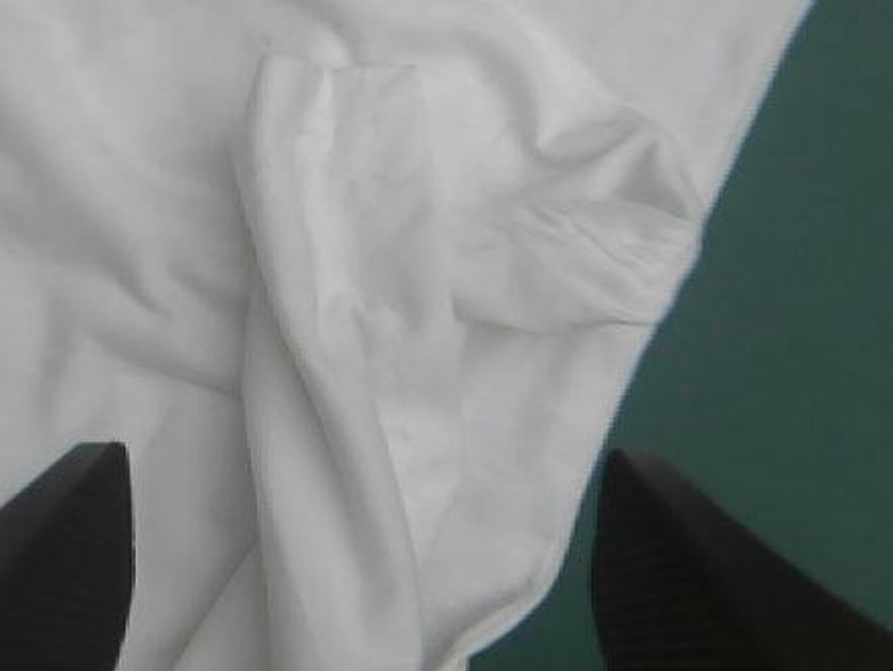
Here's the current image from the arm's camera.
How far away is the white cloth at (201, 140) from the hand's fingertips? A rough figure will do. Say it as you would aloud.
Seventeen centimetres
